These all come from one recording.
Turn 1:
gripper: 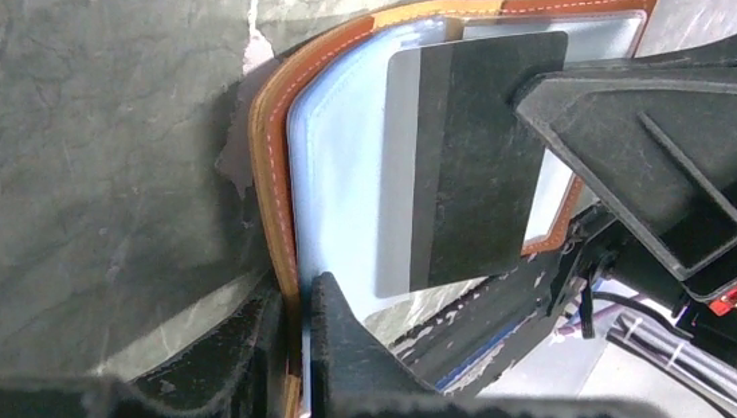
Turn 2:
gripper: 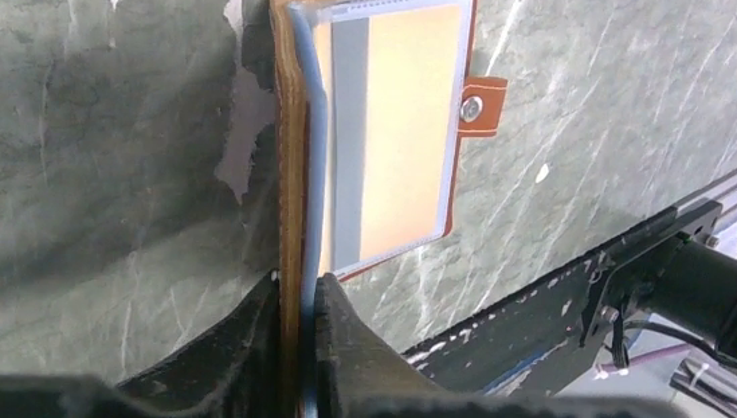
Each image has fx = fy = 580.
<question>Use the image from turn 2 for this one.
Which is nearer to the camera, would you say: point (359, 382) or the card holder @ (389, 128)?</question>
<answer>point (359, 382)</answer>
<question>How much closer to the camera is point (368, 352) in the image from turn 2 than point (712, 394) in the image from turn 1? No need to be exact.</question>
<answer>63 centimetres</answer>
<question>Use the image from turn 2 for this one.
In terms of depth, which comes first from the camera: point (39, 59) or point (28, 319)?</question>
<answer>point (39, 59)</answer>
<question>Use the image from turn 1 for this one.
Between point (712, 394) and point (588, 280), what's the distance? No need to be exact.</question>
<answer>43 centimetres</answer>
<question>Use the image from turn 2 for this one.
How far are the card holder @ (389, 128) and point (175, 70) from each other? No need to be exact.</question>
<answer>8 centimetres</answer>
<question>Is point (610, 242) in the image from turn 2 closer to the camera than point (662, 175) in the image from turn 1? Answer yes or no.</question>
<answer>no</answer>
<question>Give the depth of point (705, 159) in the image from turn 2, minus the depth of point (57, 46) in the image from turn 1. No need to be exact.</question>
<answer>38 centimetres</answer>
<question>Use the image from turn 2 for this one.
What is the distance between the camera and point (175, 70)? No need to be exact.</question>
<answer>14 centimetres</answer>
